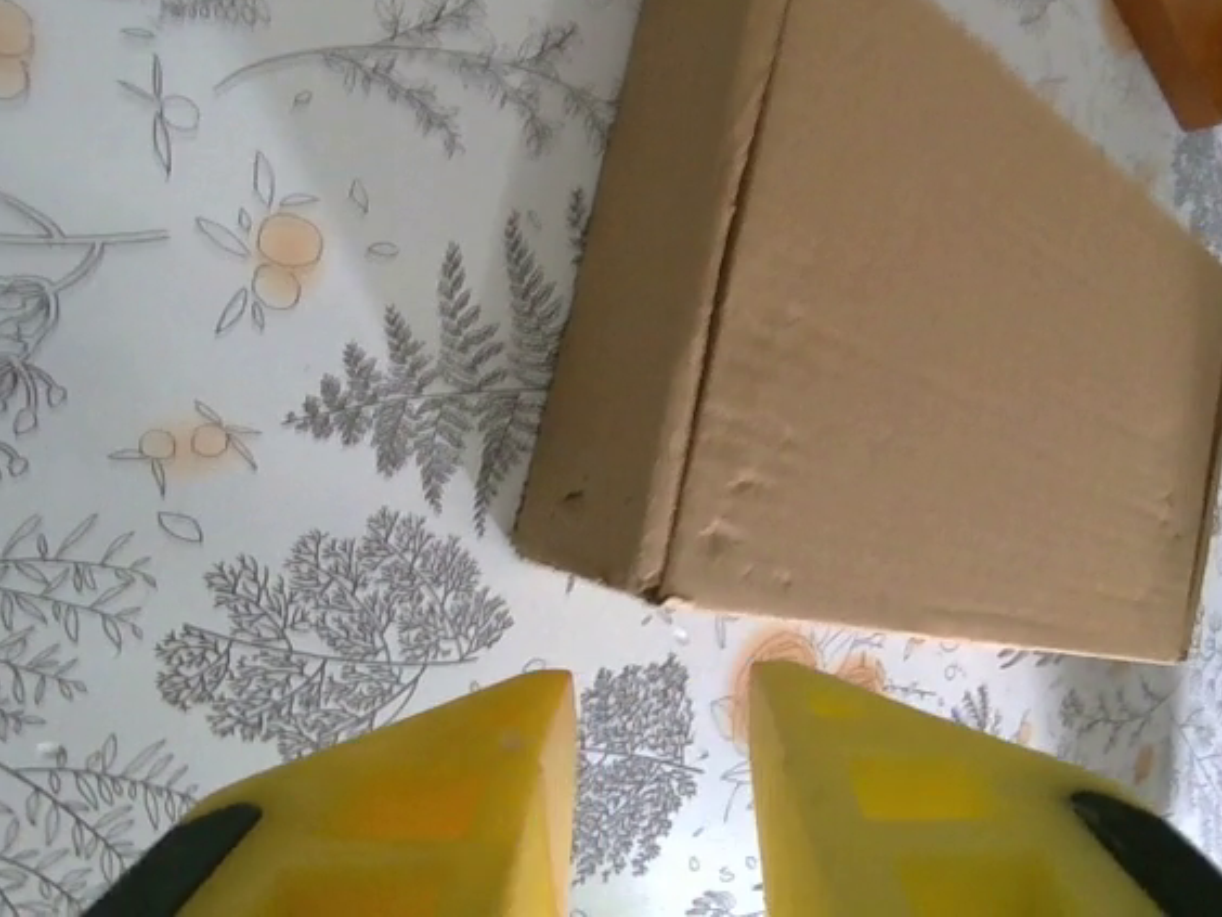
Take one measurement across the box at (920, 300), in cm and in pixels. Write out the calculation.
Actual size ≈ 15.4 cm
Edge pixels: (843, 620), (982, 45)
Size in the image = √((982 - 843)² + (620 - 45)²) = 592 px
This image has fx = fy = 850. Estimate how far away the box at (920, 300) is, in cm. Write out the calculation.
Depth = focal length × actual size / size in the image = 850 × 15.4 / 592 = 22.1 cm
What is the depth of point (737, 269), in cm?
17.7
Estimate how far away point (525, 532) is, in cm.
20.5
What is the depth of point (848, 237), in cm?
19.6
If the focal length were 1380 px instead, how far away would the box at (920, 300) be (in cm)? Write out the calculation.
Depth = focal length × actual size / size in the image = 1380 × 15.4 / 592 = 35.9 cm
